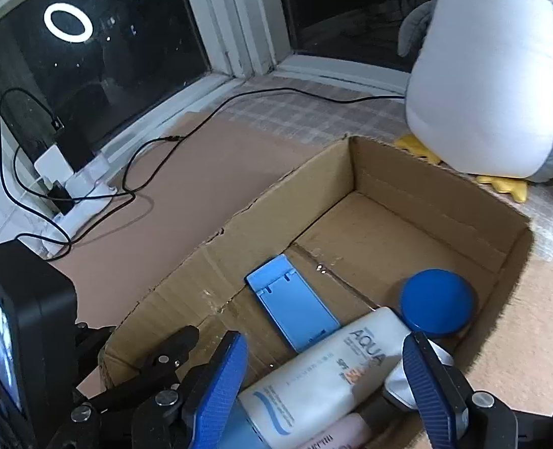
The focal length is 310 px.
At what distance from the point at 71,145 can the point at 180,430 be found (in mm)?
420

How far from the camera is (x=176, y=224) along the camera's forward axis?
12.71 inches

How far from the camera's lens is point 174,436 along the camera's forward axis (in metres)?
0.062

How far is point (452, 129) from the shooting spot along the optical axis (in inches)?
9.51

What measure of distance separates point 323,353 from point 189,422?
0.120m

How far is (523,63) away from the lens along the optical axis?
16.4 centimetres

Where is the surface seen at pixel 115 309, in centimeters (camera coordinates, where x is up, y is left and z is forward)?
(-7.9, 16.3, 27.3)

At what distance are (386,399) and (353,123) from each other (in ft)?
1.051

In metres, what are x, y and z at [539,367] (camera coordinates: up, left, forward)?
(-0.097, -0.181, 0.142)

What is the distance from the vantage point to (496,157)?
0.224 meters

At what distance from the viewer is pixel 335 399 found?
0.150 meters

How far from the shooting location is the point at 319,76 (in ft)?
1.551

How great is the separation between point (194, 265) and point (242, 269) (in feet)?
0.144

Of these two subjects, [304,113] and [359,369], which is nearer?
[359,369]

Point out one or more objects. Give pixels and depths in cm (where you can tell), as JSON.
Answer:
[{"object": "blue phone stand", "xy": [292, 305], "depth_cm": 22.1}, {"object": "white AQUA tube", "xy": [323, 386], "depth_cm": 15.5}, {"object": "blue round jar lid", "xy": [435, 300], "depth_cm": 17.9}, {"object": "white plug adapter", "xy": [400, 386]}, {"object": "open cardboard box", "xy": [201, 259], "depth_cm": 20.8}]

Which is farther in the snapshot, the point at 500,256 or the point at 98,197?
the point at 98,197

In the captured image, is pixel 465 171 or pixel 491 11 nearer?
pixel 491 11

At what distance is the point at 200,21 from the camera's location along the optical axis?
461 mm
